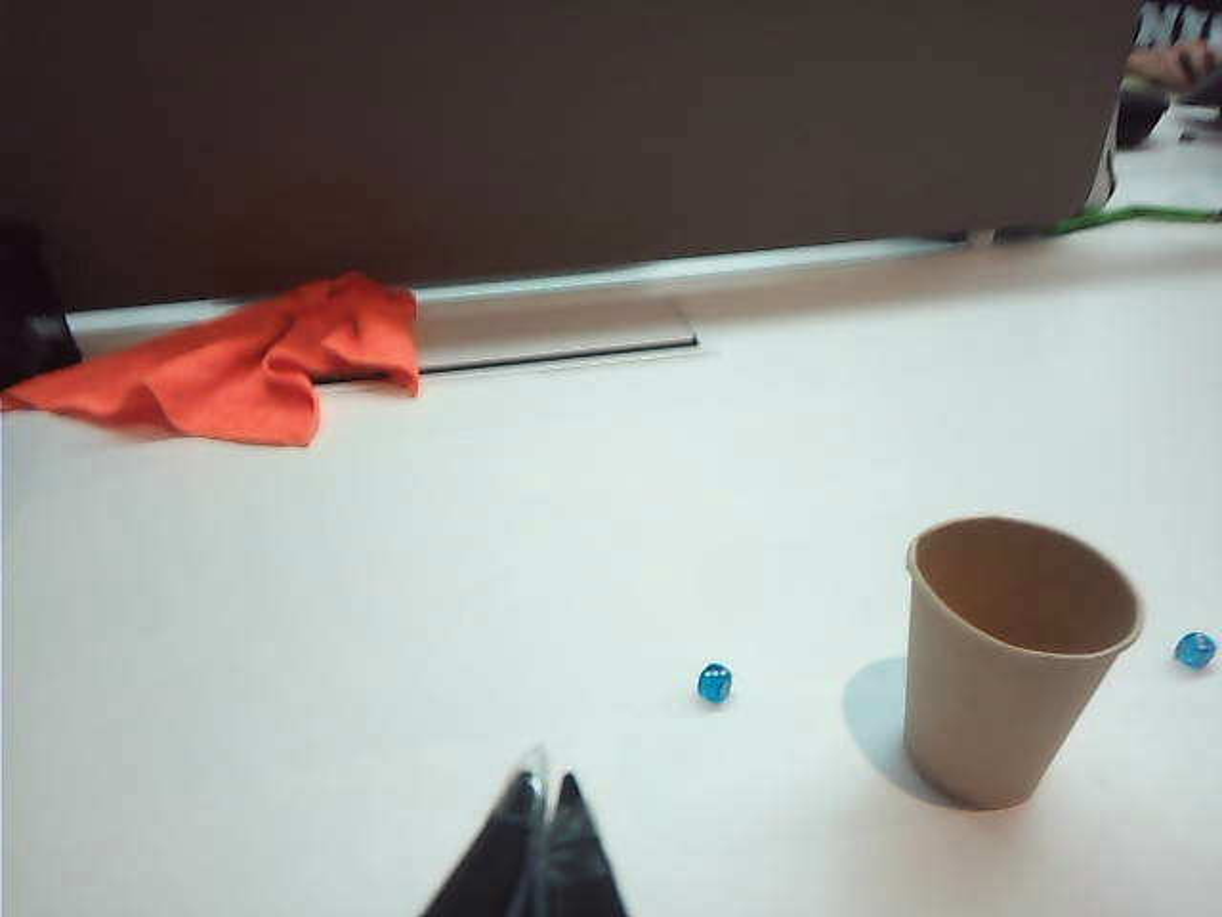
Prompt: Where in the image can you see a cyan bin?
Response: I can't find the cyan bin in this picture.

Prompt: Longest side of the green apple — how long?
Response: I'd need a view that shows the green apple, and this one doesn't.

Prompt: wondering how long the paper cup is
Response: 0.108 metres

